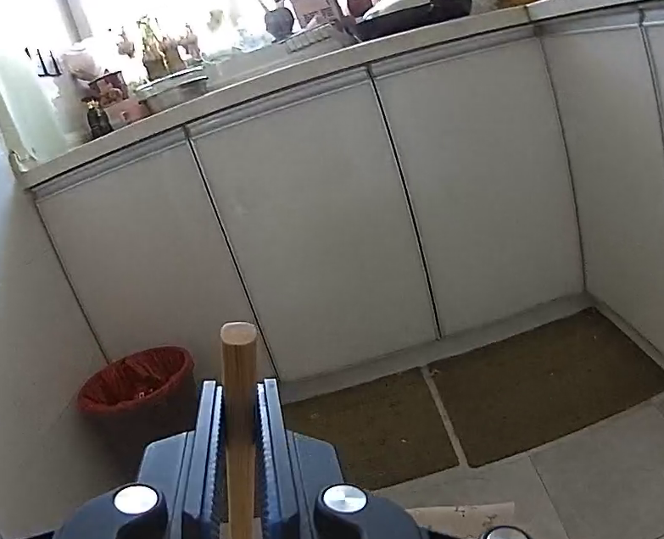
Give the depth of pixel [38, 37] relative to the camera. A rough figure will do.
about 49in
How far back from the lens is pixel [149, 369]? A rough figure will do.
about 45in
Could you estimate how far pixel [86, 360] is from the camera? A rough figure will do.
about 44in
